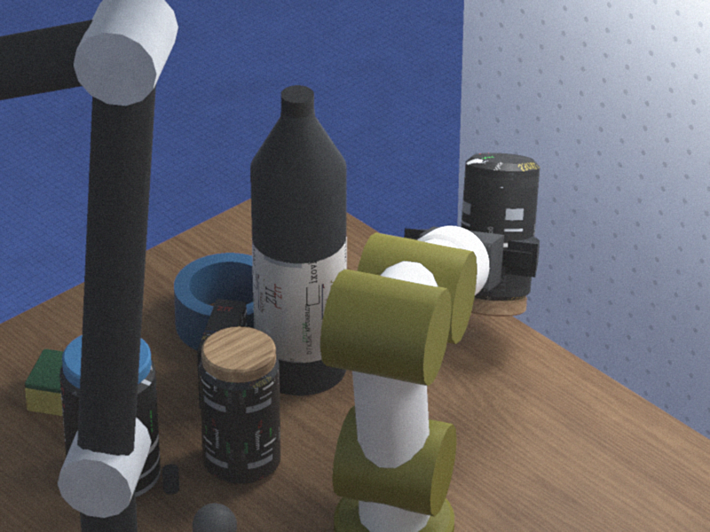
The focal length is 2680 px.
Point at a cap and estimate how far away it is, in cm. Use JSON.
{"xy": [170, 479], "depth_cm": 242.2}
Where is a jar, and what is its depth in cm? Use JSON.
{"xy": [240, 405], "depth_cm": 238.3}
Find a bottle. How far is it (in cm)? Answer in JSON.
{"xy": [297, 239], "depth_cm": 244.2}
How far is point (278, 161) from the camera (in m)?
2.413
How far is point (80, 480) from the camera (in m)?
2.146
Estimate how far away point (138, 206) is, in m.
2.000
